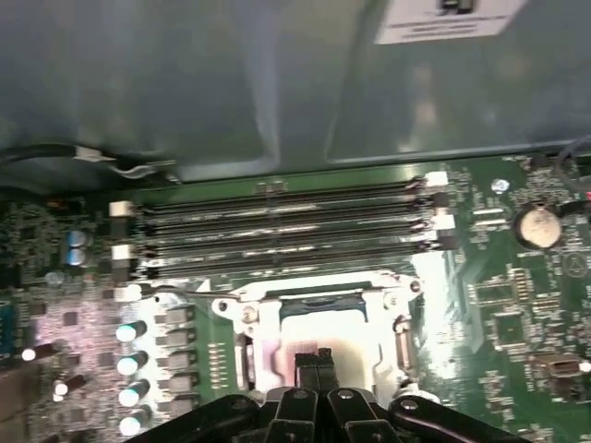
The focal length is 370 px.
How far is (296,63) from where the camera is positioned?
9.4cm

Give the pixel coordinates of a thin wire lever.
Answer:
(186,293)

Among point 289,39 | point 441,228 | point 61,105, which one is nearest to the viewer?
point 289,39

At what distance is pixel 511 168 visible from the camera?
0.624 ft

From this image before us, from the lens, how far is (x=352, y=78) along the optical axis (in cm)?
10.4

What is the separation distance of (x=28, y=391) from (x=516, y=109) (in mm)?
241

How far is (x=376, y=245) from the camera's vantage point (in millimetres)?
182

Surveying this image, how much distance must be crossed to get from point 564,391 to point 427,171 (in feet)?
0.408

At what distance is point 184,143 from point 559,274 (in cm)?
19.1

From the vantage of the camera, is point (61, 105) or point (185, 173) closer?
point (61, 105)

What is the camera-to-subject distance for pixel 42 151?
130mm

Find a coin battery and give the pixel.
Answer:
(537,226)

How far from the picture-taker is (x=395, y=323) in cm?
17.3

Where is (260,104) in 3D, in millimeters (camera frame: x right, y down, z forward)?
(-10, -38, 117)

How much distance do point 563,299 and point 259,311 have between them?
152 millimetres

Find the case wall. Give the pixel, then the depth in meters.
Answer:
(278, 83), 0.104 meters

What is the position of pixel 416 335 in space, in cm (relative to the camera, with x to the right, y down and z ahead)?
(6.0, 5.4, 17.8)

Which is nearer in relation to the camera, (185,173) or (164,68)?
(164,68)

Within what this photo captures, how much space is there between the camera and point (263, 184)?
0.186 m

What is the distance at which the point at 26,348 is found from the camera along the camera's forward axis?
17.4 centimetres

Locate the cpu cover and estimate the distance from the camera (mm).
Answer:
[392, 297], 175 mm
